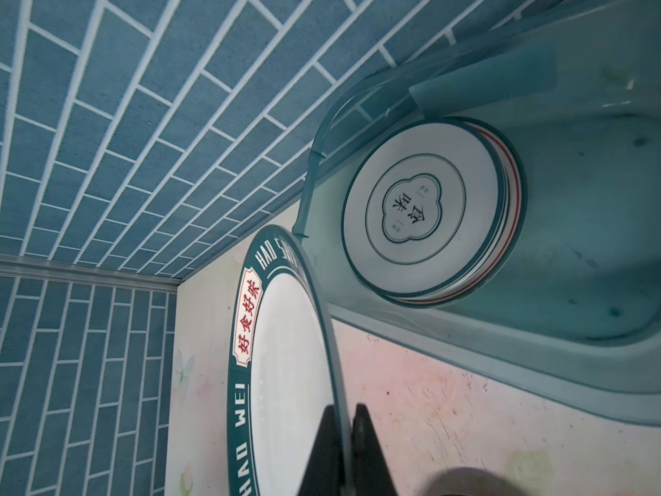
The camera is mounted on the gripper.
Let me know the depth of the spot at (209, 66). (in centimeters) -> 31.6 cm or so.
Check which of the spot at (329, 427) and the spot at (79, 297) is farther from the camera. -> The spot at (79, 297) is the farther one.
Compare the depth of the spot at (530, 348) and the spot at (28, 260). Which is farther? -> The spot at (28, 260), I'd say.
how far between the spot at (63, 299) and the spot at (530, 348)
(in centimeters) -> About 89.0 cm, straight-line.
I need to know if the spot at (165, 390) is closer than 200 cm to the camera. True or false? -> True
How far is the spot at (209, 66) located from the spot at (79, 297) in centimeters? -> 65.5 cm
Give me the depth of the spot at (63, 299). (in centimeters) -> I'd estimate 65.7 cm.
